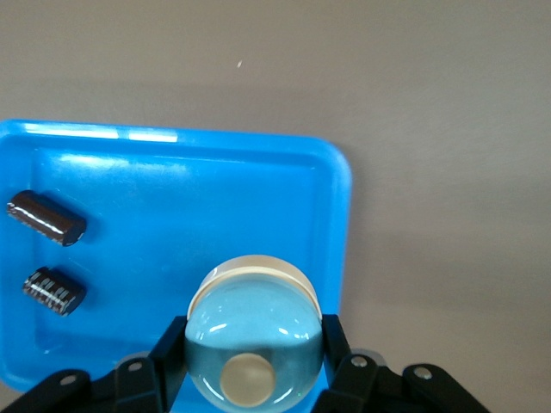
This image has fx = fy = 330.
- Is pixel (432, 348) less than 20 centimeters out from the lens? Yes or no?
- no
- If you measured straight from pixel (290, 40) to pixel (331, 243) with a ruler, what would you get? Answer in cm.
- 18.0 centimeters
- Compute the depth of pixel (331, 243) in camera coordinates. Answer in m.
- 0.279 meters
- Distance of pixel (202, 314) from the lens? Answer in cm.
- 12.8 centimeters
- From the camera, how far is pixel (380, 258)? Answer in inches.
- 12.1 inches
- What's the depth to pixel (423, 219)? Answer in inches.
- 11.8 inches
